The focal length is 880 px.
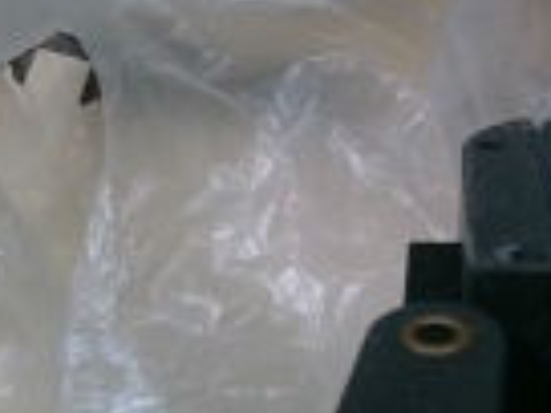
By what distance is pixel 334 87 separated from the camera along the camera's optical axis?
21.3 cm

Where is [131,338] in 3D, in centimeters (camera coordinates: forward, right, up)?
(19.3, -2.8, -2.7)

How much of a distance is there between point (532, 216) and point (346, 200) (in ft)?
0.371

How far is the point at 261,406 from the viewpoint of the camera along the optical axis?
178 millimetres

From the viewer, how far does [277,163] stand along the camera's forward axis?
0.674ft

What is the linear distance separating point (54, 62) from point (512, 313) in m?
0.189

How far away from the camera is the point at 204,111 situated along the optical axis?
0.217 meters

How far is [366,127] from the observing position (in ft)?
0.674

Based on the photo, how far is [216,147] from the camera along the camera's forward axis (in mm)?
212

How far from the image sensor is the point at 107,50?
23.2 centimetres

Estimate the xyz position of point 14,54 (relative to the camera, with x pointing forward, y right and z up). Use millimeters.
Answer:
(241, -66, 40)

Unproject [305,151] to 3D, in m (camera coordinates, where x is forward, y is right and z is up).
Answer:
(0.205, 0.008, 0.013)

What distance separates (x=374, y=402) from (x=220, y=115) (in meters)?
0.155

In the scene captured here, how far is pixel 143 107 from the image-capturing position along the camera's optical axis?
0.723ft

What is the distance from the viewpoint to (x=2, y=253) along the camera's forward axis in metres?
0.214
